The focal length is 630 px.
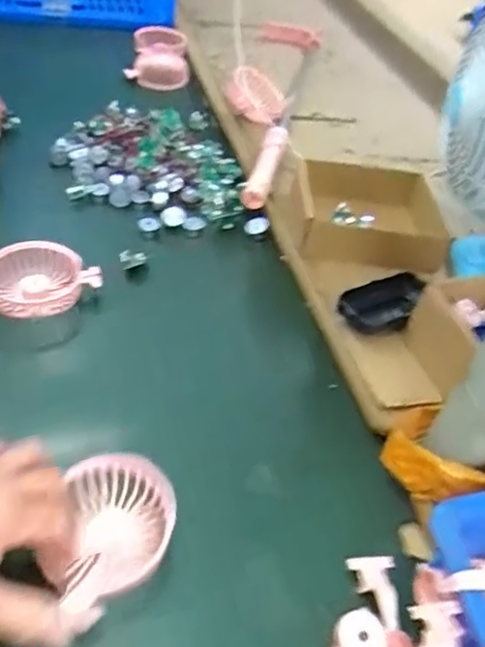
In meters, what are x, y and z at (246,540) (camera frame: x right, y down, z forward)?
(0.003, 0.162, 0.489)

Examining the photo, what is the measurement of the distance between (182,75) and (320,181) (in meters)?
0.385

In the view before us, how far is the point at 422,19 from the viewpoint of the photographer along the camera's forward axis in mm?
1668

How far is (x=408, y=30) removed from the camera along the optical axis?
1691 mm

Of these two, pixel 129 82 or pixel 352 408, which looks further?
pixel 129 82

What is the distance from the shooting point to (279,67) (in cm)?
107.7

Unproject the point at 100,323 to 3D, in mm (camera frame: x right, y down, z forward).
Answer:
(-145, -1, 638)

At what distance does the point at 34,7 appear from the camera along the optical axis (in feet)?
3.517

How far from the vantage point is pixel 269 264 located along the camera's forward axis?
2.322 feet

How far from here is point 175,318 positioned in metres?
0.643

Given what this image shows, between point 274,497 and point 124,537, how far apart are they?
0.402 feet

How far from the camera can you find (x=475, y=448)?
0.485 m

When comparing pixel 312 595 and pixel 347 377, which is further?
pixel 347 377

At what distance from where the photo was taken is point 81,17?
1.117 meters

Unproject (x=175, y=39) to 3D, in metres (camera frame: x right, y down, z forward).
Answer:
(-0.118, -0.500, 1.057)

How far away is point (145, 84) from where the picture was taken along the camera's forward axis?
1.007 m

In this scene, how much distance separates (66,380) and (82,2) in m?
0.859

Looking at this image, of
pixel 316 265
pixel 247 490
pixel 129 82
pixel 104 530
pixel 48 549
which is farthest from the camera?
pixel 129 82

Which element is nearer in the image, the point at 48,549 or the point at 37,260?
the point at 48,549

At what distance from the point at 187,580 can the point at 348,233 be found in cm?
37.7

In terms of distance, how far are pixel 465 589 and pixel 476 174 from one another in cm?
34.8

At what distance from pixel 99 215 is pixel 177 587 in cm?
42.8

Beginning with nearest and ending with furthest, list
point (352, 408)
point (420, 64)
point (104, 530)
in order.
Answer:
point (104, 530) < point (352, 408) < point (420, 64)
